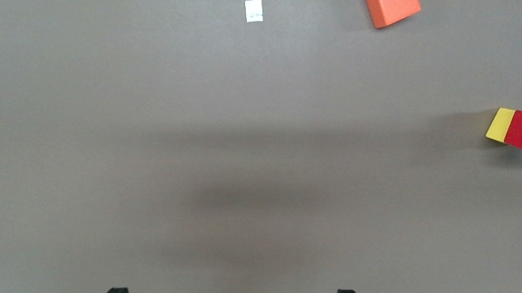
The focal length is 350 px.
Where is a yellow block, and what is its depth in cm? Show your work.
Pixel: (500, 124)
Opposite edges: (494, 139), (505, 109)
Apparent size = sqrt((505 - 494)^2 + (139 - 109)^2) = 32 px
Actual size: about 4.8 cm
Depth = focal length * actual size / apparent size = 350 * 4.8 / 32 = 52.5 cm
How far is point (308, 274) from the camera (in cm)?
63.7
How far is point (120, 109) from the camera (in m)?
0.550
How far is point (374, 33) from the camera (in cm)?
51.3
